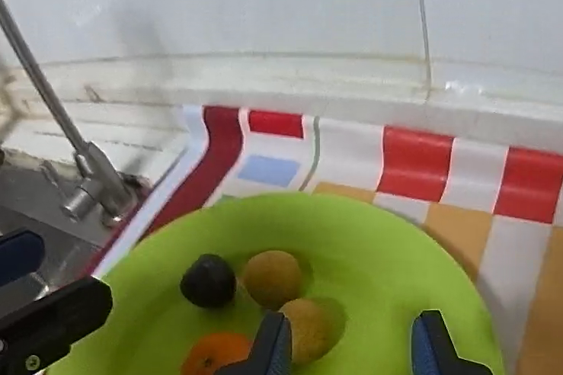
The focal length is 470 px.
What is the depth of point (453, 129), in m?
0.258
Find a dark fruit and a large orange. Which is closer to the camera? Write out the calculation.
Dark fruit: at (206, 285), depth ≈ 21.3 cm
Large orange: at (215, 350), depth ≈ 17.7 cm
Comparison: 17.7 < 21.3
Closer to the camera: large orange
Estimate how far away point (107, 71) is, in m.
0.356
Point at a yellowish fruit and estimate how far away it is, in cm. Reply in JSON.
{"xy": [312, 329], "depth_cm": 19.3}
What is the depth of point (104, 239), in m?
0.312
